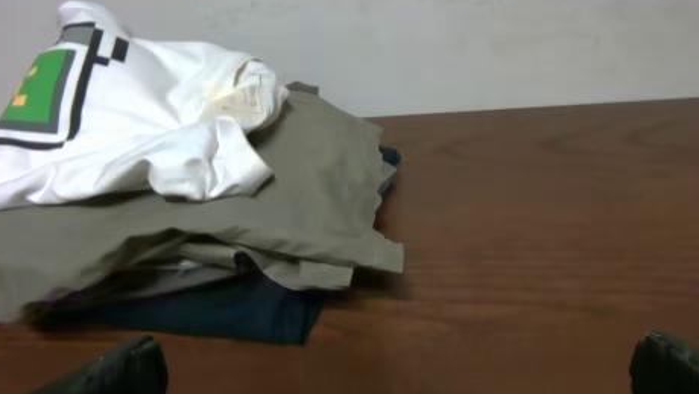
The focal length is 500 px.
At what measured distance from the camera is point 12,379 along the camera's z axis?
327 mm

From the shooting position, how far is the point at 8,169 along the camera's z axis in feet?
1.11

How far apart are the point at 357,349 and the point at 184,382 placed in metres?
0.10

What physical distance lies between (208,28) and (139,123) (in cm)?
25.4

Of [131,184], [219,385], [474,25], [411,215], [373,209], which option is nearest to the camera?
[219,385]

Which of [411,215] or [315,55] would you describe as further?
[315,55]

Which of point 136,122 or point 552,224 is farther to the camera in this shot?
point 552,224

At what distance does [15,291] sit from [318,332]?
6.57 inches

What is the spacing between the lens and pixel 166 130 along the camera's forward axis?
37.0cm

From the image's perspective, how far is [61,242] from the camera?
292mm

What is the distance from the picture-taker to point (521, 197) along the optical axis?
1.424 ft

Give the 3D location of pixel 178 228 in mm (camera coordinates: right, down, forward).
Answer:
(-89, 17, 269)

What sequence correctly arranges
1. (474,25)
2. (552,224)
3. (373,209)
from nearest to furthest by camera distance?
1. (373,209)
2. (552,224)
3. (474,25)

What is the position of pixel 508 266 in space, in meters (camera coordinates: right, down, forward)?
(0.118, 0.052, 0.357)

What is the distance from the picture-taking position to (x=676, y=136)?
1.631ft

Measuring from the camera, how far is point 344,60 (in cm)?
58.6

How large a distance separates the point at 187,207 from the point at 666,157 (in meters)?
0.45

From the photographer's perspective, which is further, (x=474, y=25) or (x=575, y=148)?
(x=474, y=25)

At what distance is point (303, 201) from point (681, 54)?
1.719 ft

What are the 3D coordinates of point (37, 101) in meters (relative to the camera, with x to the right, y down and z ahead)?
(-0.213, -0.066, 0.357)

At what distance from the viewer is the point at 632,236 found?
1.211 feet

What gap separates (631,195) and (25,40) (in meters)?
0.67

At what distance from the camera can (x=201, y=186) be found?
0.32 m
